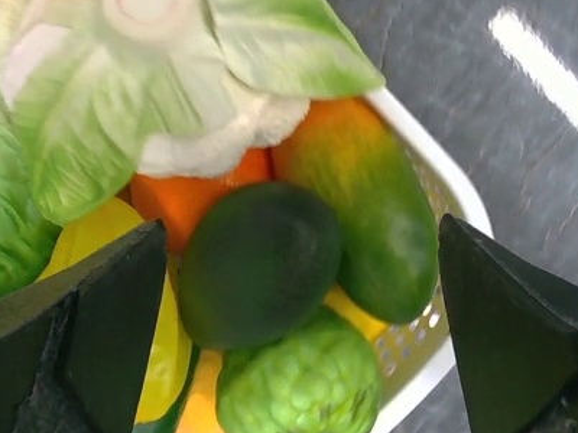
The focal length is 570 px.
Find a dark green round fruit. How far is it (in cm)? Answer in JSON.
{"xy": [262, 259], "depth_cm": 20.4}
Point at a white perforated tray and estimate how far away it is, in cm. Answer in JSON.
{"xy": [416, 352], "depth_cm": 28.0}
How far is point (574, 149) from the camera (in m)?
0.34
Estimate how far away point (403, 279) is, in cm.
24.2
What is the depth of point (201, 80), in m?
0.20
